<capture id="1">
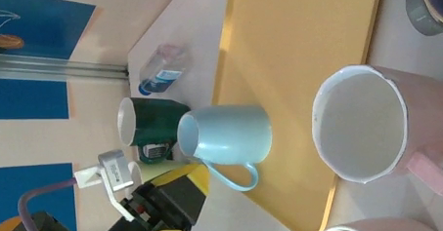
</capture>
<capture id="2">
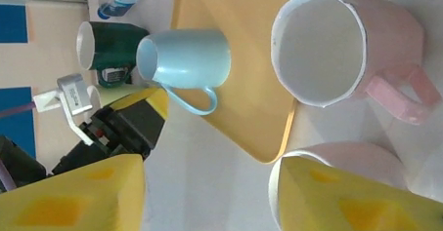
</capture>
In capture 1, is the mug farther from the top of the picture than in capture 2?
yes
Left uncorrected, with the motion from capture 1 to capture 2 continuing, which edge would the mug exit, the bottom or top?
top
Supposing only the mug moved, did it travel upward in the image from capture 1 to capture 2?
yes
